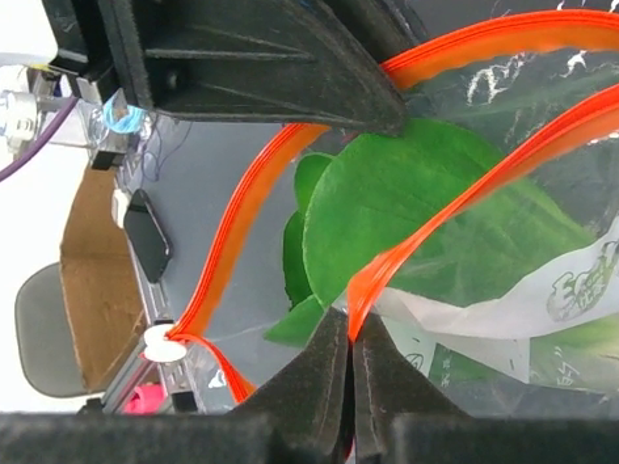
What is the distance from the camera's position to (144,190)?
900 mm

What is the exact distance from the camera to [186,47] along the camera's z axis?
0.17 metres

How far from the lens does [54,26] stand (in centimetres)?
16.4

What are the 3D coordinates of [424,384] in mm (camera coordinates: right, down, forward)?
(19, 25, 91)

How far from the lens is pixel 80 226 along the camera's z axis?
1.33 metres

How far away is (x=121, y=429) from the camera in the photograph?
3.5 centimetres

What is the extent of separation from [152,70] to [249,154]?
1.627 ft

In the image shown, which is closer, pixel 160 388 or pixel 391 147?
pixel 391 147

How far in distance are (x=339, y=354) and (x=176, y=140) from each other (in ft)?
2.48

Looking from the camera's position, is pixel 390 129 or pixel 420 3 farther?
pixel 420 3

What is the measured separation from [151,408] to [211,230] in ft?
0.95

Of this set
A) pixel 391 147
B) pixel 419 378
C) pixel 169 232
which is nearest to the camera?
pixel 419 378

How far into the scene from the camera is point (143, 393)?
845 mm

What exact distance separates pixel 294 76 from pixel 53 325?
1.38m

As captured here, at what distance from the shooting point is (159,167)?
86.4 cm

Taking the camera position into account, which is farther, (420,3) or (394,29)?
(420,3)

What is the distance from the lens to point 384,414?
0.08 m

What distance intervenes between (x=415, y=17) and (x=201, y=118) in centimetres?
33.9

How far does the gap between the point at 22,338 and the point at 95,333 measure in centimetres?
18.7

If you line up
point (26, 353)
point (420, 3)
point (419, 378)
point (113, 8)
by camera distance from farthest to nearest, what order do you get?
1. point (26, 353)
2. point (420, 3)
3. point (113, 8)
4. point (419, 378)

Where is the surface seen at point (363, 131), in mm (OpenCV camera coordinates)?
(17, -32, 180)

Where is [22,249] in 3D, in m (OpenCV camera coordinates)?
(-1.001, 0.063, 2.080)

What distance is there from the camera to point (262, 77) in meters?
0.18
